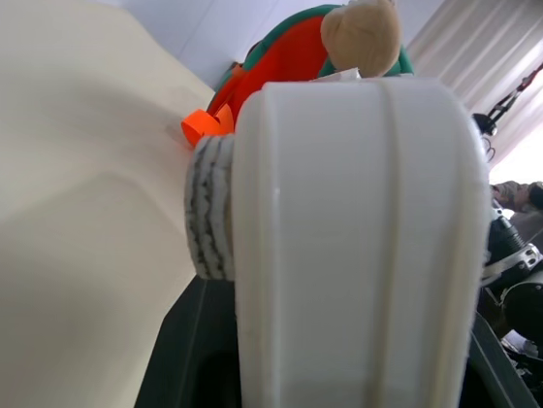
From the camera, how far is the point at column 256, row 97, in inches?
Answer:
2.5 in
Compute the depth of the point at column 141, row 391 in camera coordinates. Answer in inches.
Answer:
2.3 in
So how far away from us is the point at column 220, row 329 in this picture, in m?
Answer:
0.063 m
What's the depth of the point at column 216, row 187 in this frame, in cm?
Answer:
6.0 cm
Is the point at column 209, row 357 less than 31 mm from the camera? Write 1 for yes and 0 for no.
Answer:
0
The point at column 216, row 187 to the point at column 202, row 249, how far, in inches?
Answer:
0.4 in
